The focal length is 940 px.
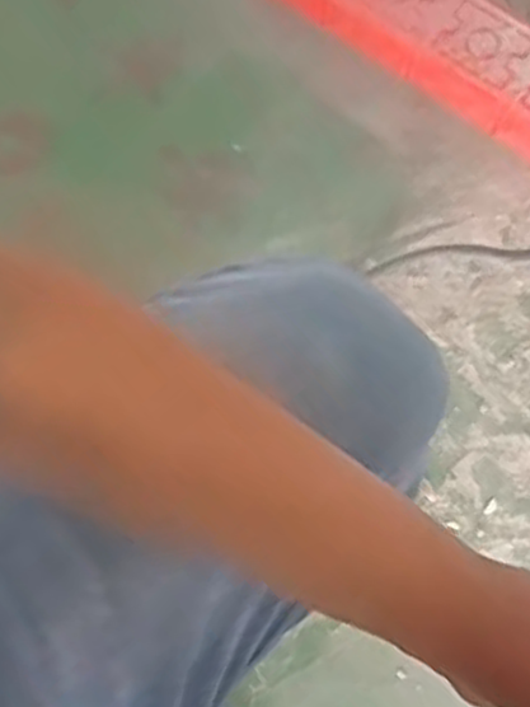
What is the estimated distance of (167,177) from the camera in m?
0.78

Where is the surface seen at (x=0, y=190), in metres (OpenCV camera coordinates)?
(-0.217, -0.134, 0.768)

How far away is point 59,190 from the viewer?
77.5 centimetres

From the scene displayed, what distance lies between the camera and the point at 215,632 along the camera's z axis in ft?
1.31

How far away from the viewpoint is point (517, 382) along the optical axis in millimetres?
757

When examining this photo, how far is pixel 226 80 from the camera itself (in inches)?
30.80

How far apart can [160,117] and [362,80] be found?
170mm

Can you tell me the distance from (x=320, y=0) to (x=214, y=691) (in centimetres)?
56.6

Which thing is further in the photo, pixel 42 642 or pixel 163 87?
pixel 163 87

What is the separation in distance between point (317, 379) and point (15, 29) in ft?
1.92

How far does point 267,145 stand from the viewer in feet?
2.57

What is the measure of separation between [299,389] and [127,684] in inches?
5.86

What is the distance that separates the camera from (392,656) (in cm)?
73.0

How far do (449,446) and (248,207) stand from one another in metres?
0.26

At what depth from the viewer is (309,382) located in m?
0.38

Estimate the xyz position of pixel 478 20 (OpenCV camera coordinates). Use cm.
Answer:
(17.0, -26.4, 74.8)

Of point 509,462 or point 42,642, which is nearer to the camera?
point 42,642

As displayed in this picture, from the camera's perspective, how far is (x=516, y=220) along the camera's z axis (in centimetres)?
77.2

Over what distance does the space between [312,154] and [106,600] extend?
488 mm

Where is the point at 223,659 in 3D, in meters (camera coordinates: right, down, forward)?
(-0.018, 0.132, 0.408)
